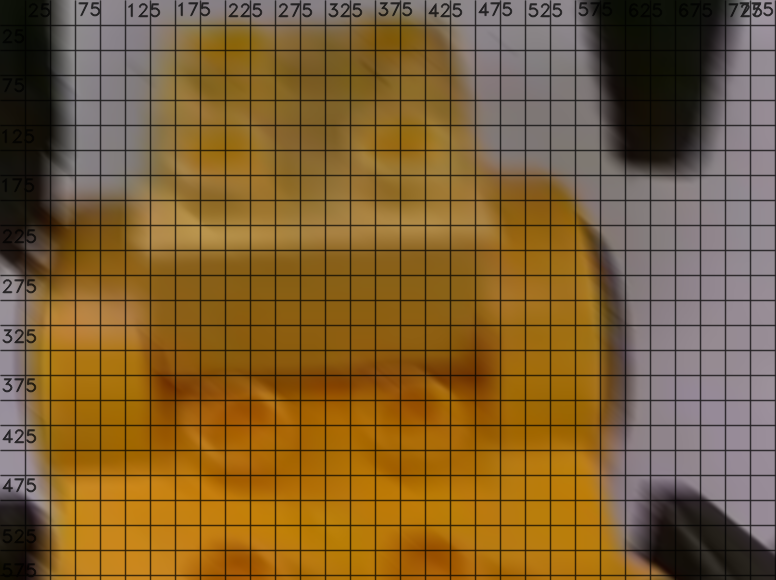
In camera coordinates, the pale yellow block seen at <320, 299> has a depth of 90 mm.
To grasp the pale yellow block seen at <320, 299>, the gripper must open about 32 mm.
